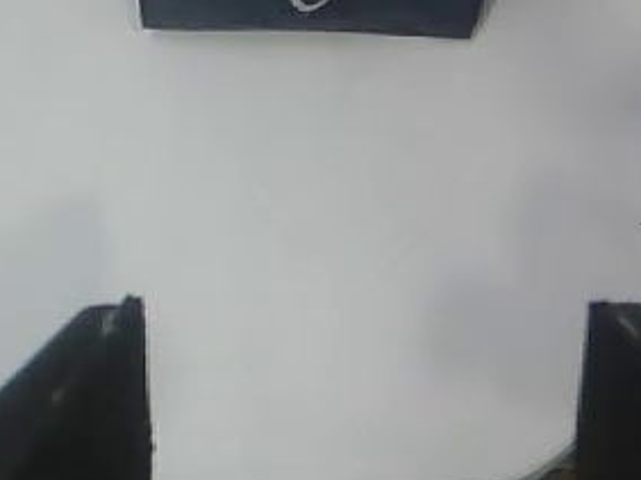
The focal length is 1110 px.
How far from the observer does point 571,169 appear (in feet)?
1.319

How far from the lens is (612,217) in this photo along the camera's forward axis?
15.51 inches

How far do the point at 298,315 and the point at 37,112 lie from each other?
122 mm

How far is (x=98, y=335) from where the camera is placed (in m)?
0.109

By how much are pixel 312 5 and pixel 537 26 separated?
0.098m

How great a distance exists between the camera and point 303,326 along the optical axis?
14.64 inches

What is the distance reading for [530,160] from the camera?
0.403 metres

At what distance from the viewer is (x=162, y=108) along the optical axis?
407 mm

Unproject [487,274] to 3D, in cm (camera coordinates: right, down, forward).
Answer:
(5.7, 1.1, 38.2)

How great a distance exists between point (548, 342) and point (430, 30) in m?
0.125

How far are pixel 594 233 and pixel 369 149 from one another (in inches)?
3.32

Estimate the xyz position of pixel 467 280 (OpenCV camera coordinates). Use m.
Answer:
(0.049, 0.014, 0.381)

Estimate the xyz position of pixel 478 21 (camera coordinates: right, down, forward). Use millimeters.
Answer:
(62, -85, 429)

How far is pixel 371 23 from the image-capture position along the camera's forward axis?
413 mm

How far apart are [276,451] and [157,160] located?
0.362 ft

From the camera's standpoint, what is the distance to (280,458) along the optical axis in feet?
1.160

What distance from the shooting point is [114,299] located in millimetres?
373

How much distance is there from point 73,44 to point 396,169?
13.1cm
